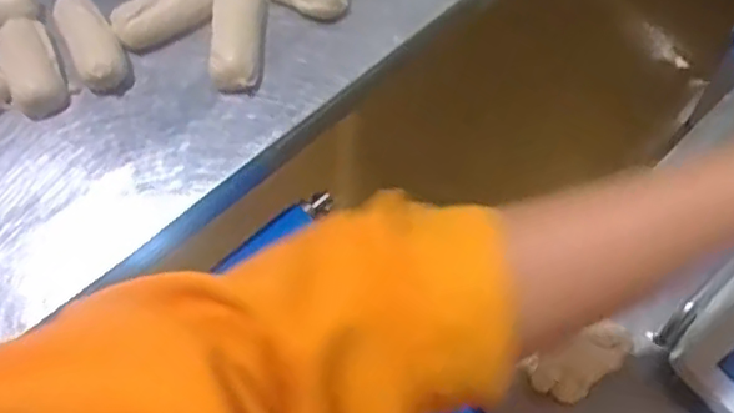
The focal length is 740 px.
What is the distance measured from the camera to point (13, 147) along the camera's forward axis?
65.1 cm

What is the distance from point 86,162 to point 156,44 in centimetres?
12.3

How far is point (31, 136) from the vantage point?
647mm

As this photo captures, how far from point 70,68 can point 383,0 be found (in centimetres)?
28.9

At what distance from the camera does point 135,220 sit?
24.75 inches

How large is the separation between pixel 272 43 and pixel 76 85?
175 mm

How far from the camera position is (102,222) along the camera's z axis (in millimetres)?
641

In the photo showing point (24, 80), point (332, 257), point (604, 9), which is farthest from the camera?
point (604, 9)

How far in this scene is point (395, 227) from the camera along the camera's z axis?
9.90 inches

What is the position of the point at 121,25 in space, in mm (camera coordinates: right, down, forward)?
(-213, -157, 641)

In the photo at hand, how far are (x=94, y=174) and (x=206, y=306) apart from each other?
390 millimetres

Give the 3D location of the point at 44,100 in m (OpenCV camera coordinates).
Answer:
(-0.279, -0.092, 0.637)

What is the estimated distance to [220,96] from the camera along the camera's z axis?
0.639m

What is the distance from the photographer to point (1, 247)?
2.071 feet

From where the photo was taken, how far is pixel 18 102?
2.069 feet

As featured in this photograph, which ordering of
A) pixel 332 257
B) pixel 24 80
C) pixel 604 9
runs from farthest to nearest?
pixel 604 9, pixel 24 80, pixel 332 257

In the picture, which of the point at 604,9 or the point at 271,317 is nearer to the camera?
the point at 271,317

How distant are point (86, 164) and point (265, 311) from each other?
41.5 centimetres

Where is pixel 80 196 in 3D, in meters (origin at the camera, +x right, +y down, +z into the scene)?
(-0.249, -0.008, 0.639)

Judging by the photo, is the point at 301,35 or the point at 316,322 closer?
the point at 316,322

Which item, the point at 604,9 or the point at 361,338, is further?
the point at 604,9

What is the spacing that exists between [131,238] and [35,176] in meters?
0.103

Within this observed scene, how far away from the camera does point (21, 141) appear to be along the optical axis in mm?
648
